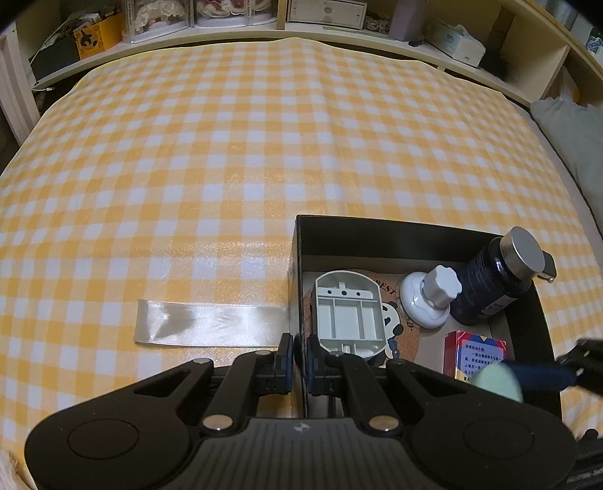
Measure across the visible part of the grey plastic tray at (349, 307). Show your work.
Real size ≈ 4.9 cm
Edge pixels: (313, 319), (382, 311)
Size in the image = √((382 - 313)² + (319 - 311)²) = 69 px
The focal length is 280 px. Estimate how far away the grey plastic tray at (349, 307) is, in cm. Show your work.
Distance from the camera = focal length · real size / size in the image = 280 · 4.9 / 69 = 19.9 cm
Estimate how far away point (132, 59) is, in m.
0.34
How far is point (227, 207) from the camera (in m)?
0.24
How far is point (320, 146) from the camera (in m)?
0.28
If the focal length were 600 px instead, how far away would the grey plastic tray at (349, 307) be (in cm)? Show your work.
Distance from the camera = focal length · real size / size in the image = 600 · 4.9 / 69 = 42.6 cm
